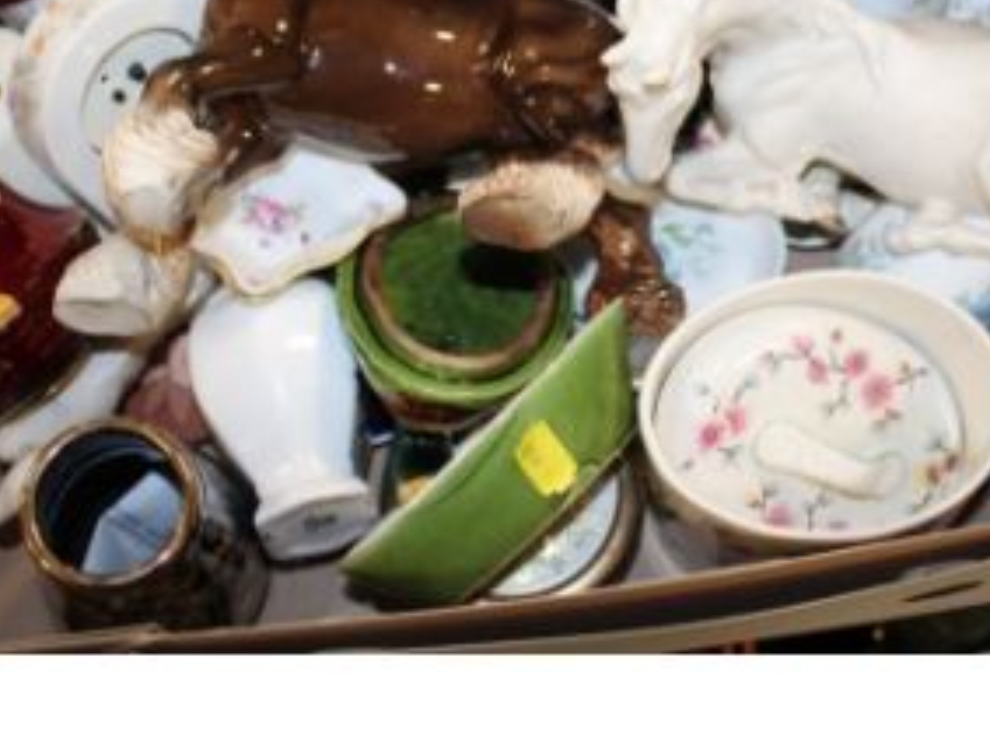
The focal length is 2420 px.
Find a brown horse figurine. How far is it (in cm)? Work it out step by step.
Pixel: (400, 106)
Edges: (162, 71), (617, 148)
Span in the image = √((617 − 162)² + (148 − 71)²) = 461 px
Real span ≈ 14.9 cm
Depth = focal length × real span ÷ span in the image = 2420 × 14.9 ÷ 461 = 78.2 cm
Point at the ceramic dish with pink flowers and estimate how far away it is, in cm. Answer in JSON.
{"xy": [823, 411], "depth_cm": 87.3}
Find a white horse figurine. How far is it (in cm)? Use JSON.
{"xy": [893, 113], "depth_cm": 84.3}
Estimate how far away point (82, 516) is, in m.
0.863
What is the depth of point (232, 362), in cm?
85.3
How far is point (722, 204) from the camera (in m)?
0.878
